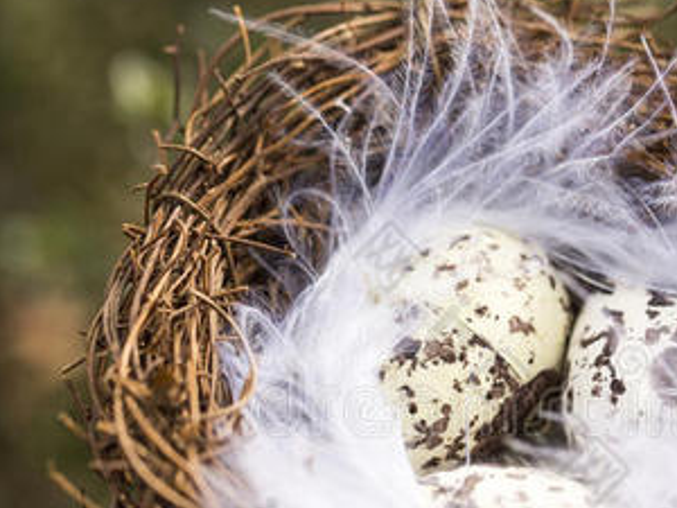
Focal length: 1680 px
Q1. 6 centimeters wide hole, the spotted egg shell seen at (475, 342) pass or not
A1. Yes.

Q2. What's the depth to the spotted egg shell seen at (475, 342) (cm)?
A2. 20.9 centimeters.

